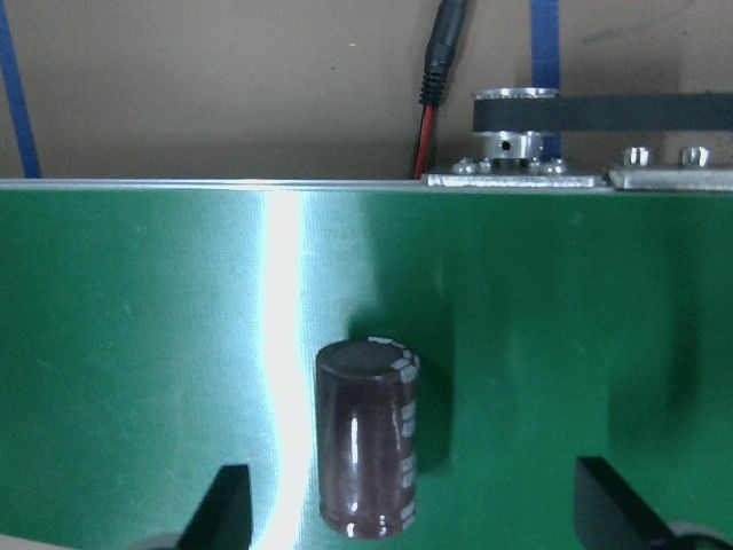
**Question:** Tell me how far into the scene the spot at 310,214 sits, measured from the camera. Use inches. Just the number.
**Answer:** 6.3

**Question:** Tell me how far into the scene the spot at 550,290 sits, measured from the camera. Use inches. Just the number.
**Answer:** 5.9

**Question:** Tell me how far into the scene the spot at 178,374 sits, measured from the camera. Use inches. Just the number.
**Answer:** 7.3

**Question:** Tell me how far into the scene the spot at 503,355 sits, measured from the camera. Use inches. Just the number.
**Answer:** 6.2

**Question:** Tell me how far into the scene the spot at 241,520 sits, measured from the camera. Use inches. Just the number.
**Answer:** 5.3

